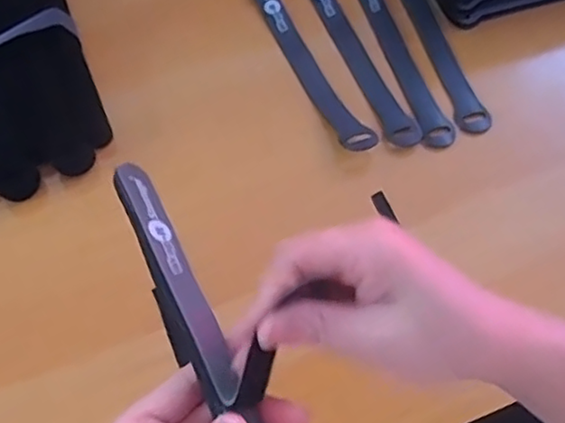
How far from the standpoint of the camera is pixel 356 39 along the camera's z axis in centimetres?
51.5

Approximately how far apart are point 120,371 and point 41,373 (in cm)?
5.0

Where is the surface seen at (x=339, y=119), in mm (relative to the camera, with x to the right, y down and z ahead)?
(42, -68, 469)

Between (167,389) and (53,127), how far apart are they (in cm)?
25.6

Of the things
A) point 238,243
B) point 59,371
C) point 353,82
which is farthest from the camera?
point 353,82

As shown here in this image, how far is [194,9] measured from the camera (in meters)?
0.523

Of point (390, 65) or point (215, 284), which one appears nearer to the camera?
point (215, 284)

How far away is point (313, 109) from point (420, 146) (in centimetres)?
8.4

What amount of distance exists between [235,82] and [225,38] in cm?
4.4

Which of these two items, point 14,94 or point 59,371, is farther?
point 14,94

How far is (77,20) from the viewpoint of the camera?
51.4cm

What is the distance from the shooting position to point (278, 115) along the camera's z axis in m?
0.479

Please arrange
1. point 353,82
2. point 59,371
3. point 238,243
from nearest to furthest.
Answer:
1. point 59,371
2. point 238,243
3. point 353,82

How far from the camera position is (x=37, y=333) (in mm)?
412

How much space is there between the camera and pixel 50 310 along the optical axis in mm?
420

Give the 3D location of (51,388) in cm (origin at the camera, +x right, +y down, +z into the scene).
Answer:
(-14.6, 11.1, 39.7)

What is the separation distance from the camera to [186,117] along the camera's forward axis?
0.483 meters

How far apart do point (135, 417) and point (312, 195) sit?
228 mm

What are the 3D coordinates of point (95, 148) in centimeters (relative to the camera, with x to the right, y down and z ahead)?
(-13.5, -4.6, 45.2)

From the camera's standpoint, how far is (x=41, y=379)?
399mm

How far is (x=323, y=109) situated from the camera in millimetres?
478

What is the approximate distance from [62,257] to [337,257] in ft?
0.811
